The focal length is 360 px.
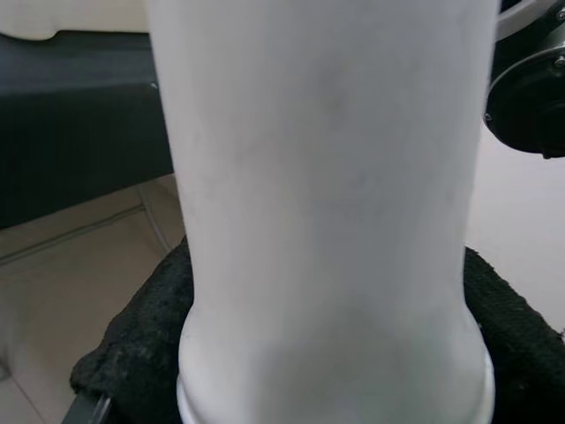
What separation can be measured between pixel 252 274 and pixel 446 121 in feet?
0.130

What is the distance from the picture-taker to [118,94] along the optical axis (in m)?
0.280

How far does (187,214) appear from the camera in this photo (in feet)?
0.212

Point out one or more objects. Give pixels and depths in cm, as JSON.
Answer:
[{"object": "tube", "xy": [327, 177], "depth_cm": 5.4}]

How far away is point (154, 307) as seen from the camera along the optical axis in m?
0.064

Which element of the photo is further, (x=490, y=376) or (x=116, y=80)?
(x=116, y=80)

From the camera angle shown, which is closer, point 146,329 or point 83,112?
point 146,329

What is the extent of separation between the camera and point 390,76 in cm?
5.0

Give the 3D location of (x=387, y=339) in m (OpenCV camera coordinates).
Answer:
(0.017, 0.022, 0.061)

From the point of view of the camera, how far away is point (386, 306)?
0.061 metres

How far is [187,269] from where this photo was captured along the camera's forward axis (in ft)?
0.240

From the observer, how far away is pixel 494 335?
2.46 inches

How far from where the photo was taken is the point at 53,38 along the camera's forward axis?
300 mm

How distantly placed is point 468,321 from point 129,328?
60 millimetres

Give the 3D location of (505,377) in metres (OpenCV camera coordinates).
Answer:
(0.037, 0.028, 0.061)

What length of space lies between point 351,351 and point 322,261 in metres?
0.017

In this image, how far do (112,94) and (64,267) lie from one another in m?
0.748
